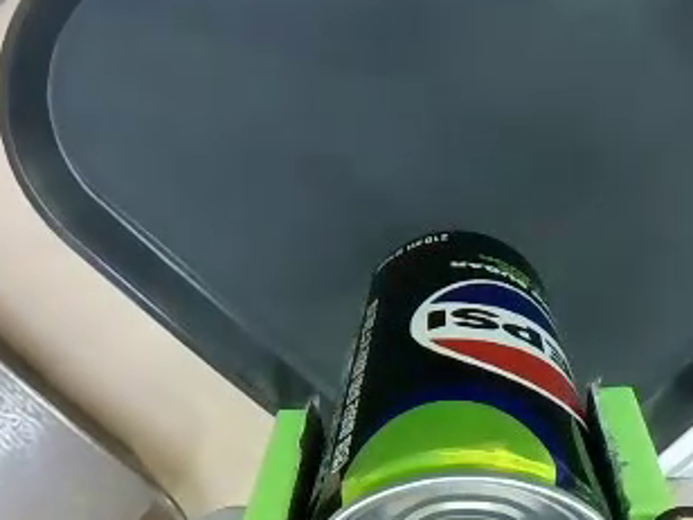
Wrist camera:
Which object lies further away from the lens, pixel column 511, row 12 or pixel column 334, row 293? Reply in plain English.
Probably pixel column 334, row 293.

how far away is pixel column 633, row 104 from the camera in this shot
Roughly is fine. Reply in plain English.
Somewhere near 24 centimetres.

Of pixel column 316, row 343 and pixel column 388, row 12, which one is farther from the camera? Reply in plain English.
Pixel column 316, row 343, I'd say.

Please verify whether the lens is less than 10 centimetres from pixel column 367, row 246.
No

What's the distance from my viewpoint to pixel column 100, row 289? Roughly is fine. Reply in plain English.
Pixel column 100, row 289 sits about 29 centimetres away.

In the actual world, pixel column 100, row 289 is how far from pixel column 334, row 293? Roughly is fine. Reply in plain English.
It comes to 8 centimetres.

